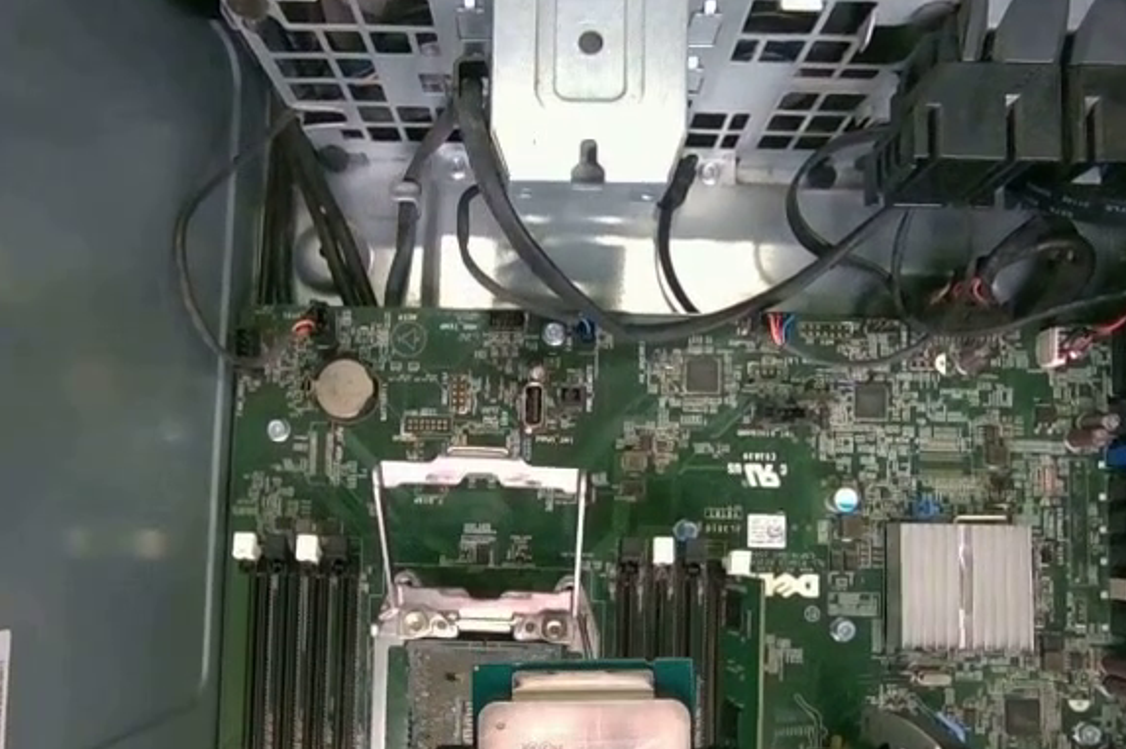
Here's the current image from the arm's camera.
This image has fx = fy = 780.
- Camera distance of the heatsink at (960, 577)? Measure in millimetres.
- 251 millimetres.
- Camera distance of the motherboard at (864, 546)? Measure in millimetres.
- 263 millimetres.
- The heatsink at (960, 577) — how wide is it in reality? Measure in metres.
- 0.047 metres.
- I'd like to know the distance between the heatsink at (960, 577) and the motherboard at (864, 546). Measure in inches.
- 1.2 inches.
